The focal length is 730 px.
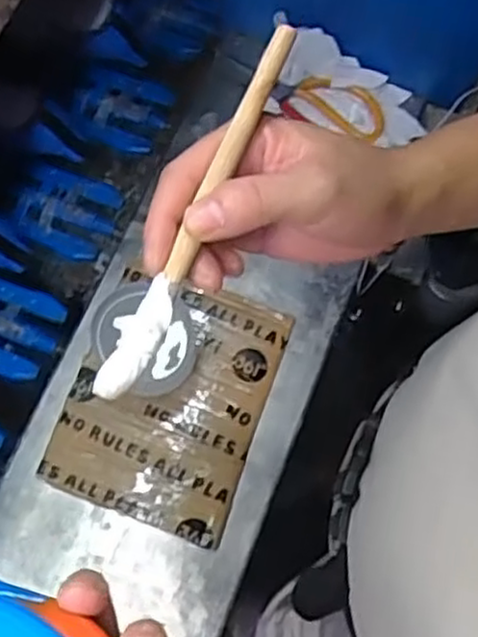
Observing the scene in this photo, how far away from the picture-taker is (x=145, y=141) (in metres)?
0.870

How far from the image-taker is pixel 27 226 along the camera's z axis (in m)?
0.813

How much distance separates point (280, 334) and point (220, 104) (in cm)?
29.1

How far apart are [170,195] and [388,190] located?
99 millimetres

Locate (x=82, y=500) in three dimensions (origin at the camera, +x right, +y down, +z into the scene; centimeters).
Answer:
(-14.9, 16.9, 68.0)

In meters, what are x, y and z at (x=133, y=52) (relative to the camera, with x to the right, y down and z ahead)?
(-0.125, -0.310, 0.830)

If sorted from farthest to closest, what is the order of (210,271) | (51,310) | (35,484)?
(51,310) → (35,484) → (210,271)

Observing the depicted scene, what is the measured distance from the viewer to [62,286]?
0.918m

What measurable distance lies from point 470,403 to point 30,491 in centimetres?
46.9

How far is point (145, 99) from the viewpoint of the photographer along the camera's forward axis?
2.837 ft

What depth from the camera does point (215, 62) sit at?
840mm

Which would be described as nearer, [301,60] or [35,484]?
[35,484]

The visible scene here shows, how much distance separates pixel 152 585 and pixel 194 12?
684mm

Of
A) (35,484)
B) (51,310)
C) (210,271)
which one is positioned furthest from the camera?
(51,310)

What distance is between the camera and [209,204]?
1.023 ft

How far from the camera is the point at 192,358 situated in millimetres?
715

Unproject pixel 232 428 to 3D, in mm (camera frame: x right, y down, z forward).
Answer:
(-9, 105, 705)

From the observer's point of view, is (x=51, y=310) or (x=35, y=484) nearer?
(x=35, y=484)

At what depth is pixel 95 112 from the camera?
2.834 ft

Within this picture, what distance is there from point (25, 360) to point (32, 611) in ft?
1.712

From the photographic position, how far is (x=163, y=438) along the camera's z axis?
695 millimetres

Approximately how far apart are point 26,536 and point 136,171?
1.596 feet
